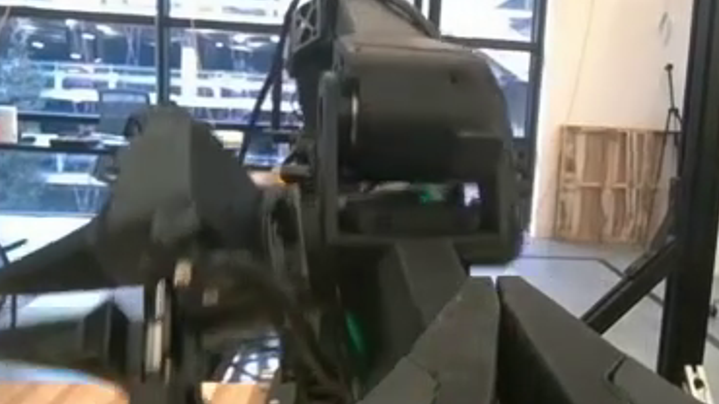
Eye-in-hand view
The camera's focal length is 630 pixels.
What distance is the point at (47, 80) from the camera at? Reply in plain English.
The depth of the point at (47, 80) is 432.9cm.
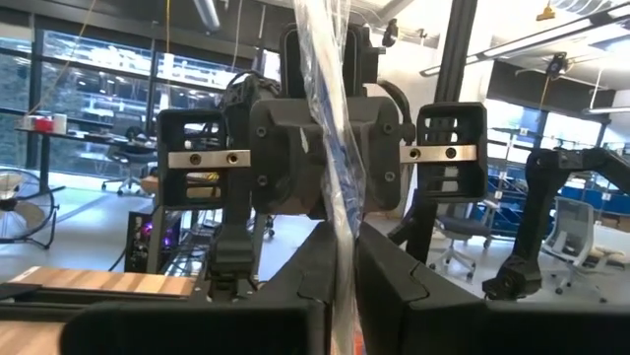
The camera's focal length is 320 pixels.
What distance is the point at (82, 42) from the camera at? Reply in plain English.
The depth of the point at (82, 42) is 377.0cm.
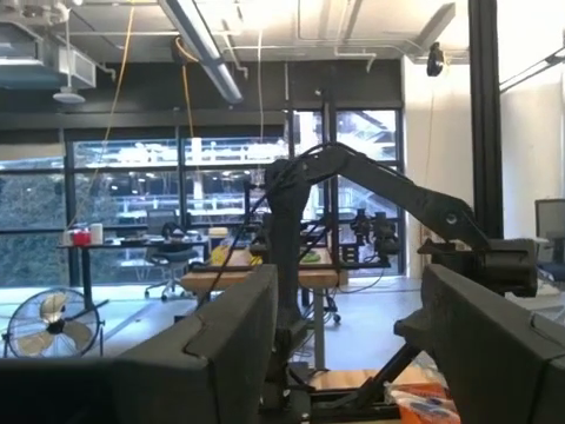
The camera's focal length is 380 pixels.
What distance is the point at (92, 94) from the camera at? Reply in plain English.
The depth of the point at (92, 94) is 458.1cm.
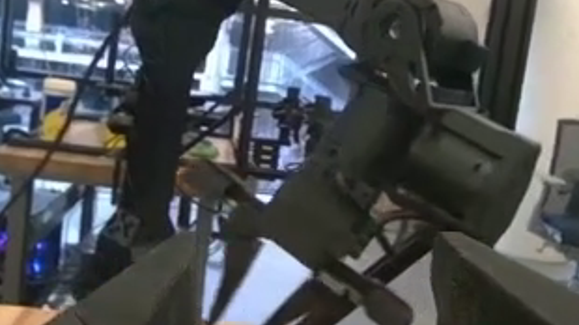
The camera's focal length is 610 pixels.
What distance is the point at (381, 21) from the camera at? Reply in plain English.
The depth of the point at (381, 21) is 38.8cm.
